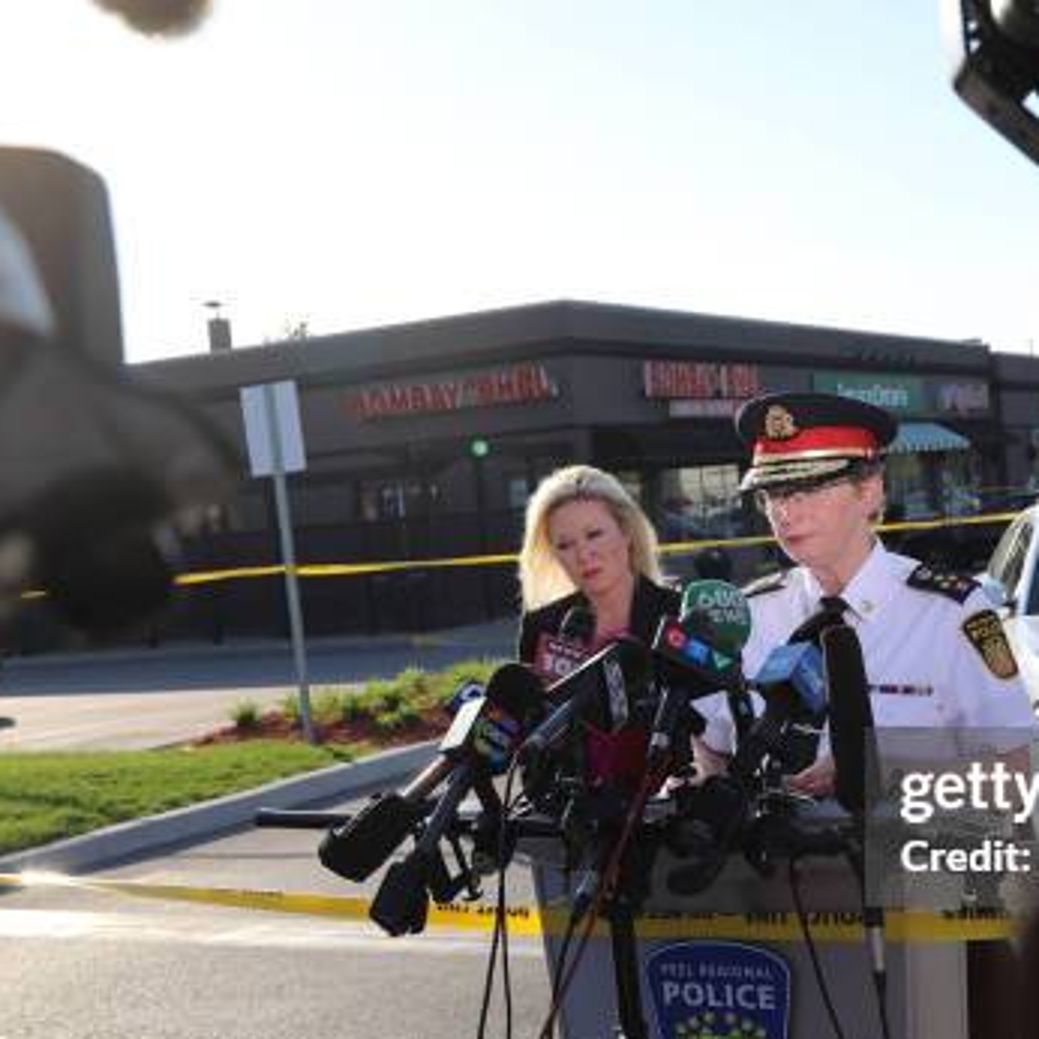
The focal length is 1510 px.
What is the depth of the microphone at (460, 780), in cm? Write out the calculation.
Edges: (505, 665), (424, 927)
Real size across the view ≈ 33.3 cm
Apparent size = √((505 - 424)² + (927 - 665)²) = 274 px
Depth = focal length · real size / apparent size = 1510 · 33.3 / 274 = 183.5 cm
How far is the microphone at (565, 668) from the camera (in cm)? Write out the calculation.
Edges: (610, 642), (610, 767)
Real size across the view ≈ 15.7 cm
Apparent size = 767 - 642 = 125 px
Depth = focal length · real size / apparent size = 1510 · 15.7 / 125 = 189.7 cm
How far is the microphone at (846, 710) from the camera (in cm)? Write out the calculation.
Edges: (845, 624), (856, 818)
Real size across the view ≈ 22.1 cm
Apparent size = √((856 - 845)² + (818 - 624)²) = 194 px
Depth = focal length · real size / apparent size = 1510 · 22.1 / 194 = 172.0 cm
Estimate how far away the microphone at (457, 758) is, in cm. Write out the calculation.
Edges: (538, 676), (343, 879)
Real size across the view ≈ 34.3 cm
Apparent size = √((538 - 343)² + (879 - 676)²) = 281 px
Depth = focal length · real size / apparent size = 1510 · 34.3 / 281 = 184.3 cm
